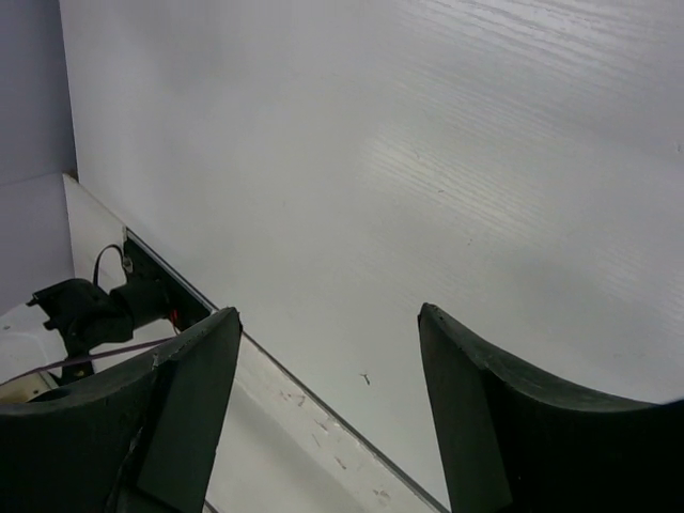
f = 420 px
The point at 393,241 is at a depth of 33.4 cm.
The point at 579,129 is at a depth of 23.2 cm.
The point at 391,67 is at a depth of 28.8 cm.
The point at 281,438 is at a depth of 53.6 cm.
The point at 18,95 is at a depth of 58.0 cm.
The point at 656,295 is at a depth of 23.4 cm.
